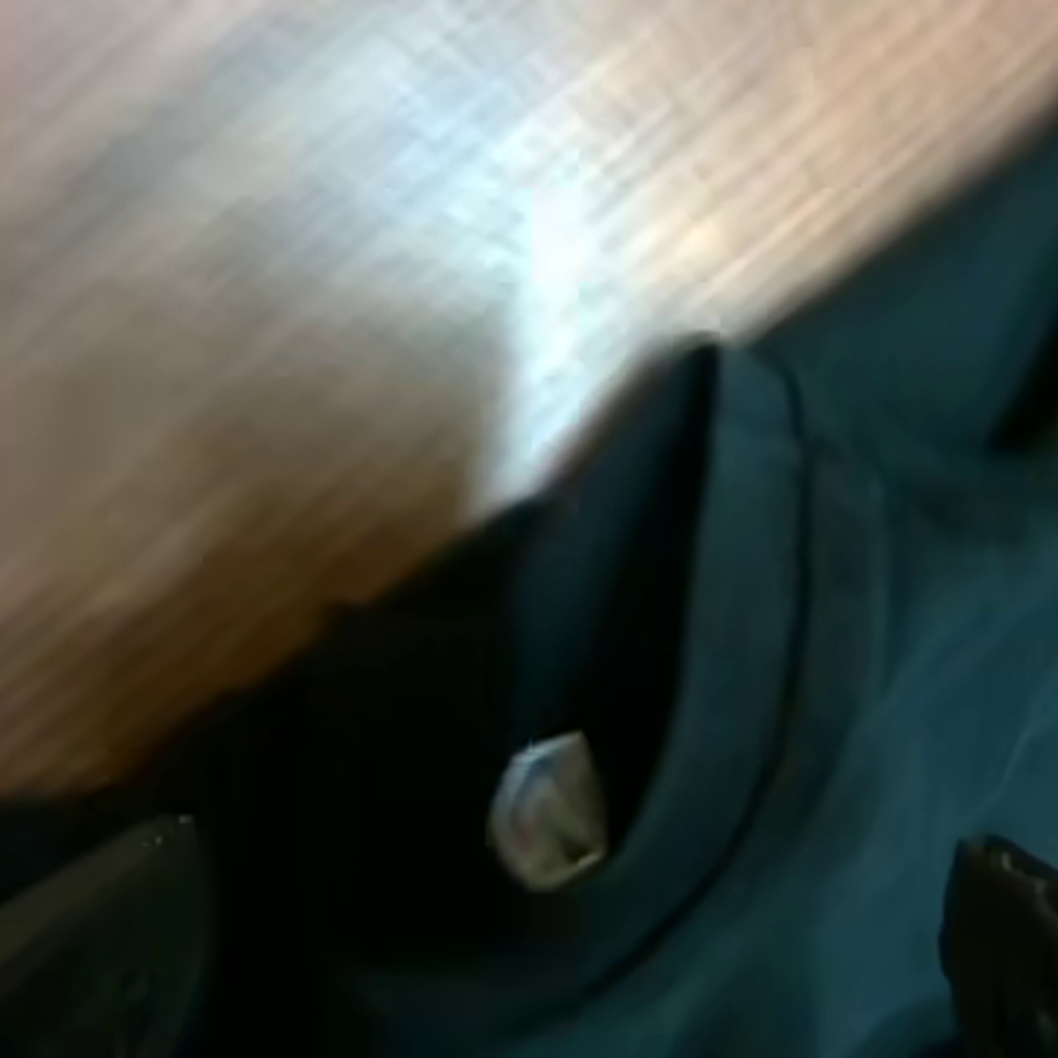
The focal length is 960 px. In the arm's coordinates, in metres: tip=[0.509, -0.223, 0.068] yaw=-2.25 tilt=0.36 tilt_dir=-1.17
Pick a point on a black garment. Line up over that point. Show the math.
Black garment: at (1027, 559)
Where the gripper would land: (505, 674)
Offset right in the image ≈ 0.090 m
Offset up in the image ≈ 0.019 m
Image right, in the arm's axes = (cos(yaw), sin(yaw)) = (cos(-2.25), sin(-2.25)) = (-0.628, -0.778)
Image up, in the arm's axes = (-sin(yaw), cos(yaw)) = (0.778, -0.628)
Move = offset right * image right + offset up * image up = 0.090 * (-0.628, -0.778) + 0.019 * (0.778, -0.628) = (-0.042, -0.082) m
Goal = tip + move = (0.509, -0.223) + (-0.042, -0.082) = (0.467, -0.305) m
Length of the move = sqrt((-0.042)^2 + (-0.082)^2) = 0.092 m
Lined up before the move (within 0.02 m)? 0.092 >= 0.02, so no
